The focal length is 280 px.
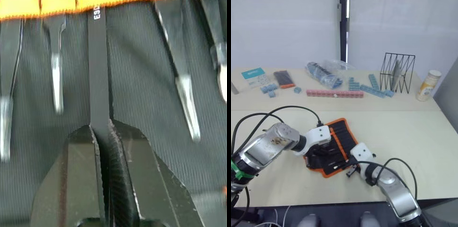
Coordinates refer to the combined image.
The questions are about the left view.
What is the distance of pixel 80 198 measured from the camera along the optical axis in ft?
0.199

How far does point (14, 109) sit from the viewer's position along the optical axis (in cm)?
11.2

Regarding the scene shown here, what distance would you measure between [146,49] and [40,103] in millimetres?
50

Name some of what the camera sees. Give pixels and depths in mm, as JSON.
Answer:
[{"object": "tweezers", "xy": [98, 61], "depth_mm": 112}]

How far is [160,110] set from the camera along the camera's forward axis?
0.389 feet

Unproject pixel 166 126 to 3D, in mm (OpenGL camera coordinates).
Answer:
(21, -5, -118)

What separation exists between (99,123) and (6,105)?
42 millimetres

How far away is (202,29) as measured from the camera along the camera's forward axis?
12.7cm

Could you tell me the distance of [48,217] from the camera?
5.8 centimetres

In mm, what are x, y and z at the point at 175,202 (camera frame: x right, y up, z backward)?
(13, -19, -64)

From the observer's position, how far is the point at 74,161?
0.070 m

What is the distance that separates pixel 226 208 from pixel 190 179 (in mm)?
17

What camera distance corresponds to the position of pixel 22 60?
114 millimetres

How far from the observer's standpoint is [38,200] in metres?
0.061

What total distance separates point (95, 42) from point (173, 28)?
0.111 ft
